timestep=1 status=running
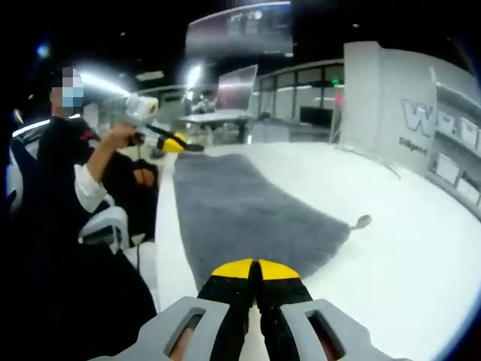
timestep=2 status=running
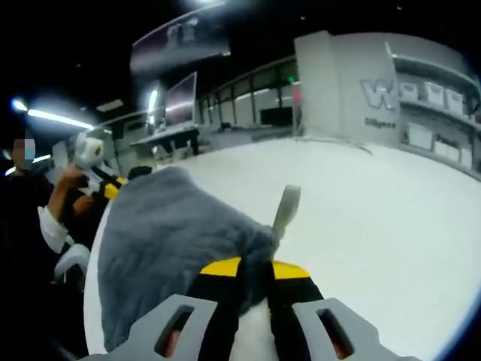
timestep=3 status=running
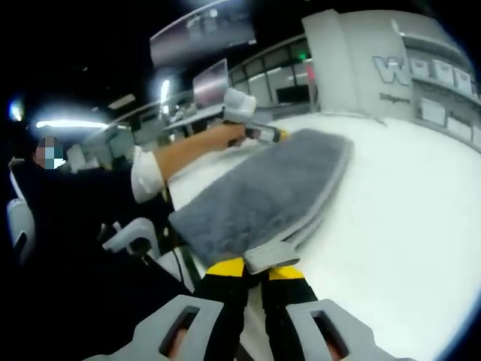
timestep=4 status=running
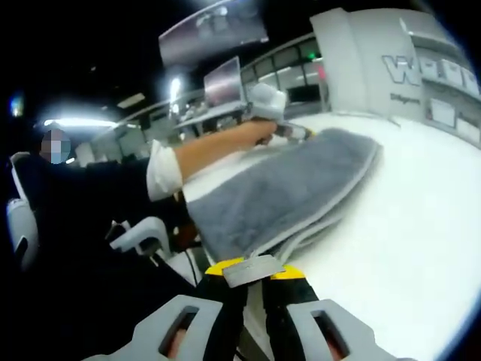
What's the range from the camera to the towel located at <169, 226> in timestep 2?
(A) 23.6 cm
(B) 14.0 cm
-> (B)
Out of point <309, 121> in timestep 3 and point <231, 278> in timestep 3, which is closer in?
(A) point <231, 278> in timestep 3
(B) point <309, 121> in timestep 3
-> (A)
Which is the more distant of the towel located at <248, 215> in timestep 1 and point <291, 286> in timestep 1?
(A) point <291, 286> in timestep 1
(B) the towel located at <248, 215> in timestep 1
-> (B)
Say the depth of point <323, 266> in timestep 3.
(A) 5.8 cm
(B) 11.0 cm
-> (B)
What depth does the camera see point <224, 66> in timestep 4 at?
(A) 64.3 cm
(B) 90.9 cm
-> (A)
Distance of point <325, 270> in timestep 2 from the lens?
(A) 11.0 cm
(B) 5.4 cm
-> (A)
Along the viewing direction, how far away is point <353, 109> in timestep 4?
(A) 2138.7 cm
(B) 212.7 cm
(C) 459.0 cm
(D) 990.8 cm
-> (B)
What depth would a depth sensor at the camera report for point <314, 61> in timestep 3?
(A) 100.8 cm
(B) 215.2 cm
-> (B)
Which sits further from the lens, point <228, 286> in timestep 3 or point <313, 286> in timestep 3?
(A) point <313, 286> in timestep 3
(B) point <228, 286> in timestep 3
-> (A)
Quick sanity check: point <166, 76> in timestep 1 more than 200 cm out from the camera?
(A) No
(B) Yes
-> (B)
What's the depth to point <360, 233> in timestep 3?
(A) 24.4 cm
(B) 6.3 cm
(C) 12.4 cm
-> (C)
